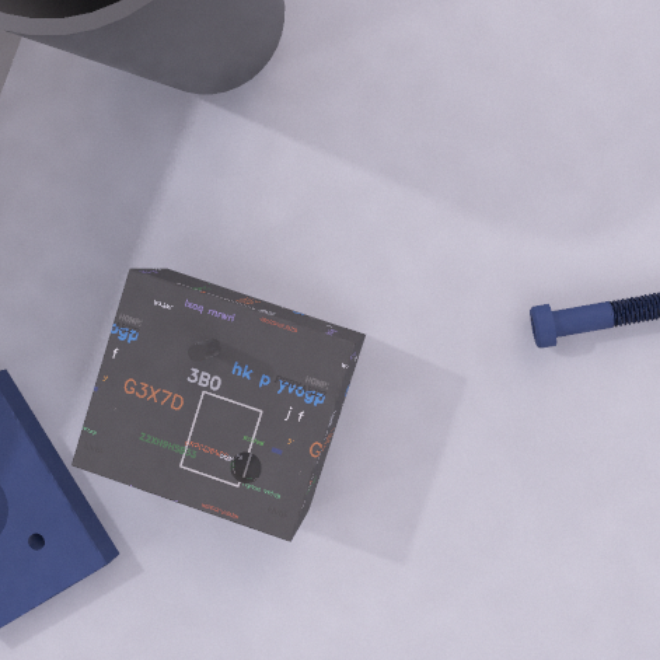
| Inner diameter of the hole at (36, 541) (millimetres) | 5 |
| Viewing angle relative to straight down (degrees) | 9 |
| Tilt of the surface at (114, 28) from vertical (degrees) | 5 |
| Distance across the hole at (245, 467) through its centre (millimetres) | 9 |
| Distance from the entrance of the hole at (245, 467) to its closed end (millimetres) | 4 |
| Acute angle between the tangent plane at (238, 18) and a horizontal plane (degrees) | 84 |
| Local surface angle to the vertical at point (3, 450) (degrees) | 90 |
